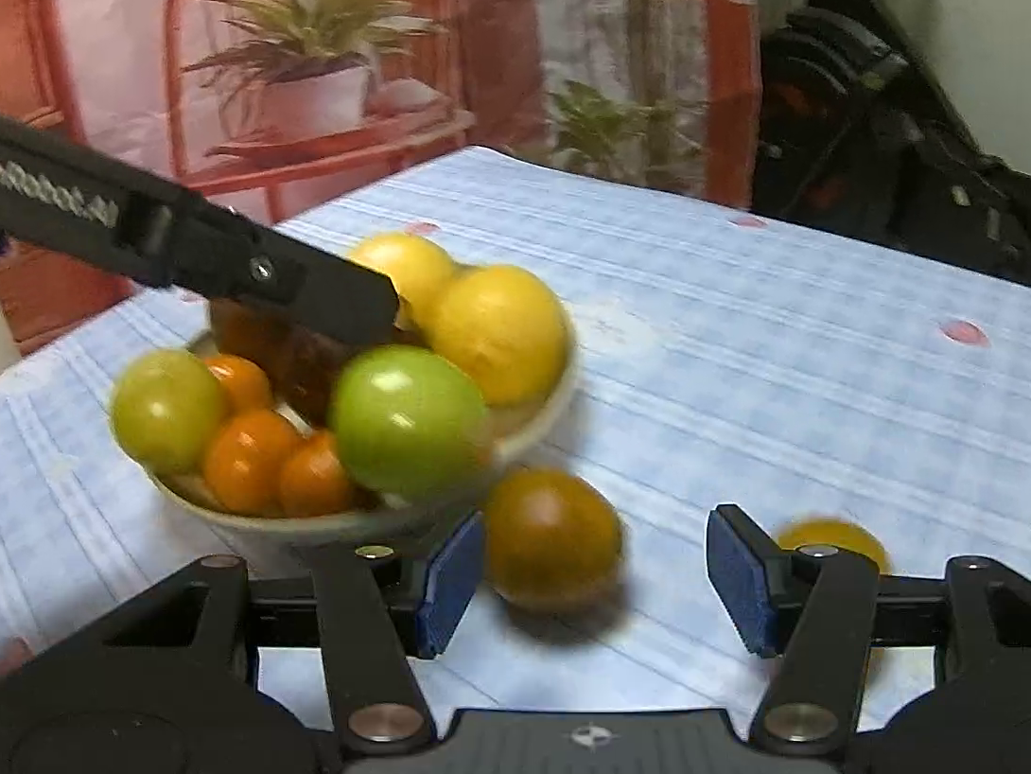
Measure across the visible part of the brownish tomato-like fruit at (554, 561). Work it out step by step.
Real size ~ 4.2 cm
Opposite edges: (553, 468), (556, 612)
Apparent size = sqrt((556 - 553)**2 + (612 - 468)**2) = 144 px
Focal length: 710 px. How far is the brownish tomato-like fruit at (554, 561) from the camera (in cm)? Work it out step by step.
Distance from the camera = focal length * real size / apparent size = 710 * 4.2 / 144 = 20.7 cm
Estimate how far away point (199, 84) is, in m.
0.743
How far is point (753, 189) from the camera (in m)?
1.309
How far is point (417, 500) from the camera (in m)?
0.204
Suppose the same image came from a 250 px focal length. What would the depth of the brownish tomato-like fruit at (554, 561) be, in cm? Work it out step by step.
Distance from the camera = focal length * real size / apparent size = 250 * 4.2 / 144 = 7.3 cm
